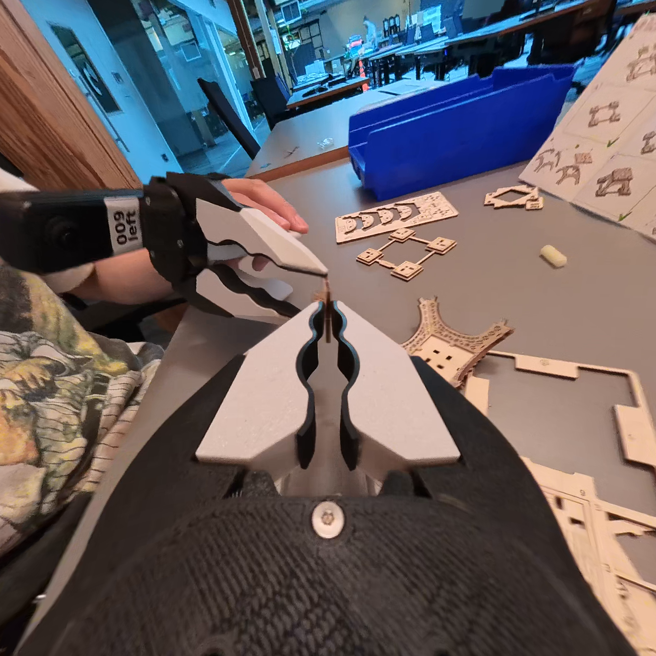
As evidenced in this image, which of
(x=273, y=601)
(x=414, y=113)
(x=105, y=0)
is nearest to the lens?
(x=273, y=601)

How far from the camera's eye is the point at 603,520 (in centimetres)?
12.7

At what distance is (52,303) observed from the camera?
0.937 feet

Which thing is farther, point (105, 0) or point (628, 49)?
point (105, 0)

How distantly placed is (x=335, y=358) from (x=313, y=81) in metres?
5.121

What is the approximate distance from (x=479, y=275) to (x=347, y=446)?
261 mm

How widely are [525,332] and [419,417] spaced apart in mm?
191

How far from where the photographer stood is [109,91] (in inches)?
141.07

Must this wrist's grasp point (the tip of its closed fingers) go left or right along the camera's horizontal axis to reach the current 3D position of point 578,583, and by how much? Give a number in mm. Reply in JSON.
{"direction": "right", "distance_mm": 41}

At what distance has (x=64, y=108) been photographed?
63.0cm

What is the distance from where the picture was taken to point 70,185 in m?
0.678

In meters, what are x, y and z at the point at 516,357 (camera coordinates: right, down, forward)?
(0.135, 0.021, 0.198)

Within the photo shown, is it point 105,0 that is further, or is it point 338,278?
point 105,0

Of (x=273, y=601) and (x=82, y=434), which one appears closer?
(x=273, y=601)

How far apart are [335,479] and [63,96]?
99.3cm

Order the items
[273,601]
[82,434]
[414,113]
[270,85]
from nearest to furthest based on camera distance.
1. [273,601]
2. [82,434]
3. [414,113]
4. [270,85]

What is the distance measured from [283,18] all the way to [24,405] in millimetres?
7366

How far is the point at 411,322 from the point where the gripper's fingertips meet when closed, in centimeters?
12.4

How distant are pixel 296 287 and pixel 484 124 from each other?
358 millimetres

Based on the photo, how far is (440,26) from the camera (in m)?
4.176

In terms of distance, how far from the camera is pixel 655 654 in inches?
3.94

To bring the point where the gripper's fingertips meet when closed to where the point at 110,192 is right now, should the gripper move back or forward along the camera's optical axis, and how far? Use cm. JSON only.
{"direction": "forward", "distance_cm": 4.2}

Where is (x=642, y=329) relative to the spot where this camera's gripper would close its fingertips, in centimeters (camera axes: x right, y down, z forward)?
(21.9, 1.5, 3.9)

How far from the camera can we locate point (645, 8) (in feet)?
4.227

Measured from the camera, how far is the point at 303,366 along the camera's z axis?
9.5 centimetres

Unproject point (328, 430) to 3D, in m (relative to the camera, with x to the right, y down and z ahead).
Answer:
(0.000, 0.073, 0.197)

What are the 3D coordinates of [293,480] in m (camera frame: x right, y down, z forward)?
(-0.022, 0.098, 0.178)
